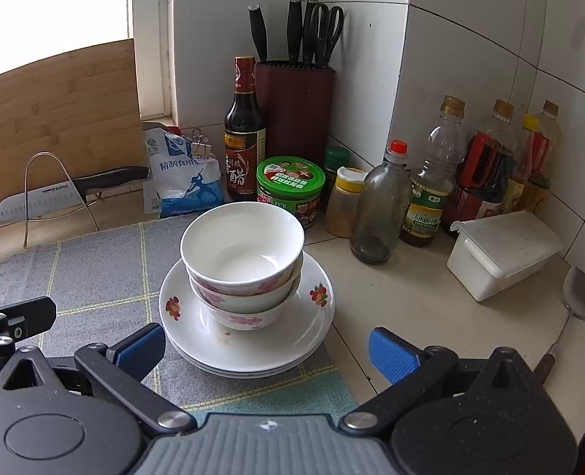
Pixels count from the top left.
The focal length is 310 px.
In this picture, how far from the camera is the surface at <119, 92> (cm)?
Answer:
Roughly 41.4 cm
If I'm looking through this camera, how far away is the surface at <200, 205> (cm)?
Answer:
Roughly 48.5 cm
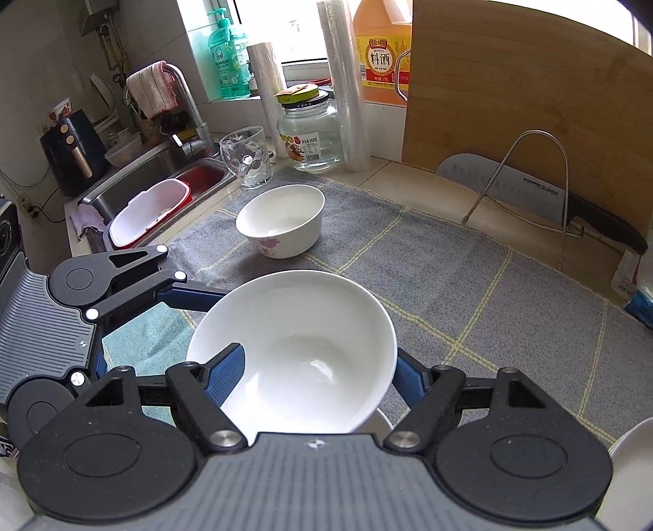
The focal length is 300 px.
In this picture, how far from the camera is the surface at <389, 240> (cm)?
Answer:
Roughly 36.4 cm
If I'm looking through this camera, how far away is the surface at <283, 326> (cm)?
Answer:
Roughly 16.9 cm
